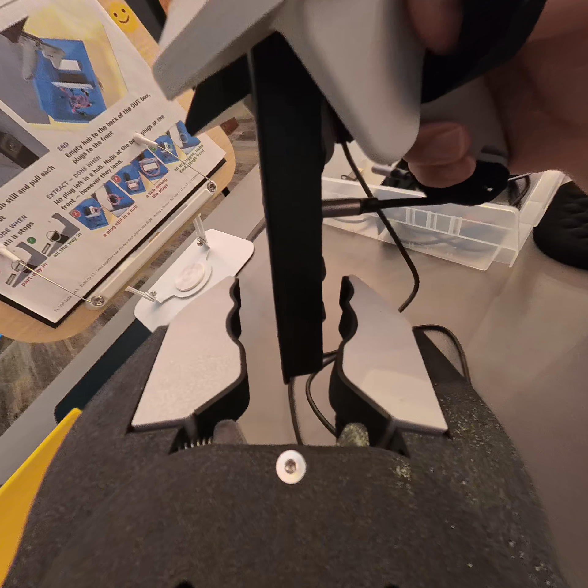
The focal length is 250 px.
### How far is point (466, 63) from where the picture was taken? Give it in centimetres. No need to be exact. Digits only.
7

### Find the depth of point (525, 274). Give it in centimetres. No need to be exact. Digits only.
27

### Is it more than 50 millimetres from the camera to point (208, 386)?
yes

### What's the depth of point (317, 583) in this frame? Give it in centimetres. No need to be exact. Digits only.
4

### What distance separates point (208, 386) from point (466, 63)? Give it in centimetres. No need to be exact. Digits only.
11

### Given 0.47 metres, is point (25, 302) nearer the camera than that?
yes

